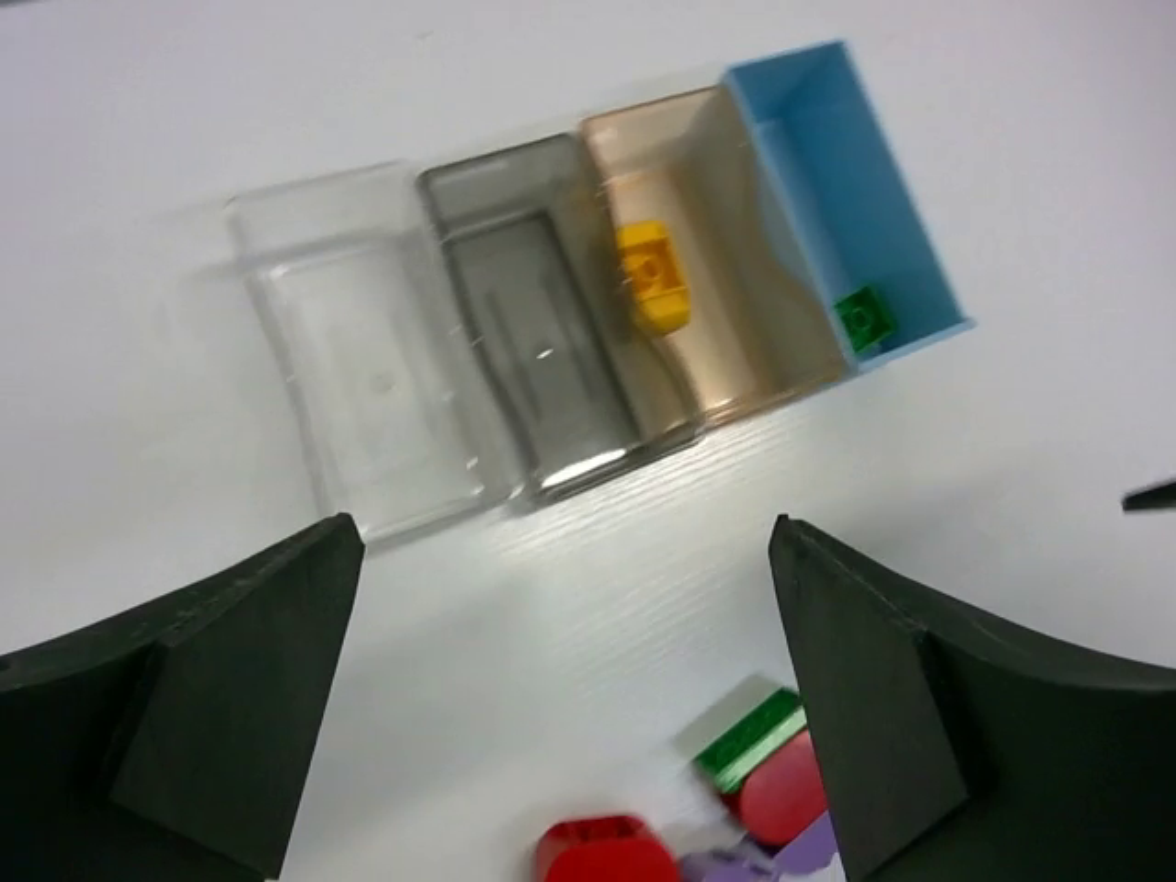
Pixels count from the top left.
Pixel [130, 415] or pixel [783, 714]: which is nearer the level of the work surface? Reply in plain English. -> Of pixel [130, 415] and pixel [783, 714], pixel [130, 415] is lower.
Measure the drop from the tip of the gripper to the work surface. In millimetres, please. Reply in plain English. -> To bring its tips level with the work surface, the hand must descend 224 millimeters.
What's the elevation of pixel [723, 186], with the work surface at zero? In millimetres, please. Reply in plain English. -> Measured up from the work surface, pixel [723, 186] is at 41 millimeters.
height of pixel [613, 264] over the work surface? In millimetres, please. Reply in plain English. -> Pixel [613, 264] is 31 millimeters above the work surface.
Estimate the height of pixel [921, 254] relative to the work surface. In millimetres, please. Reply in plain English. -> Pixel [921, 254] is 68 millimeters above the work surface.
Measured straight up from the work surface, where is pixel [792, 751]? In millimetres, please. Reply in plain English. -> Measured up from the work surface, pixel [792, 751] is at 33 millimeters.
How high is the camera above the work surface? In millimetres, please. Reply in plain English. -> The lens's height over the work surface is 372 millimeters.
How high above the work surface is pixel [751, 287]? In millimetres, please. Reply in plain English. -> Relative to the work surface, the height of pixel [751, 287] is 25 millimeters.
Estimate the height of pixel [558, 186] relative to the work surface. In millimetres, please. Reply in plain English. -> Pixel [558, 186] is 29 millimeters above the work surface.
